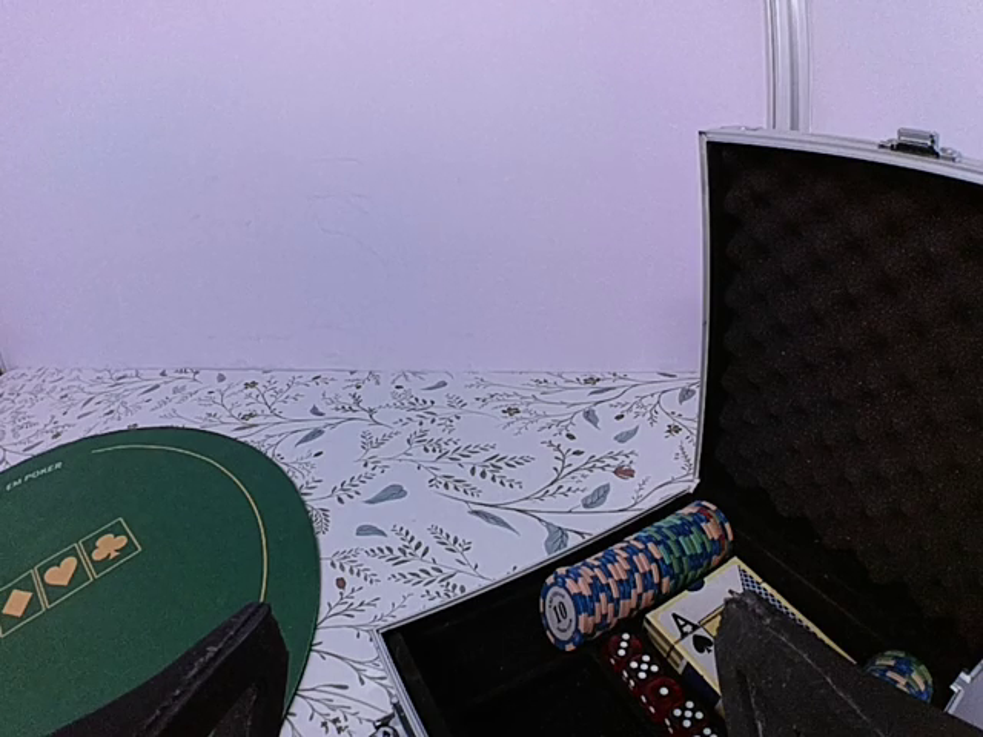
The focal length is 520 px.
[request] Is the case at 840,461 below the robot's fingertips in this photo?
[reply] No.
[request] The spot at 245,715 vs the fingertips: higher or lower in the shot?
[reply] In the shot, the spot at 245,715 appears lower than the fingertips.
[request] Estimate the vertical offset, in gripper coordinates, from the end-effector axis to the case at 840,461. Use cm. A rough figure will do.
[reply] It's 4 cm down.
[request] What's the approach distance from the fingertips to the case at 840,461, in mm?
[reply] Still 98 mm.
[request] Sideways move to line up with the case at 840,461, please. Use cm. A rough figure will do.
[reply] About 16 cm to the right, I think.
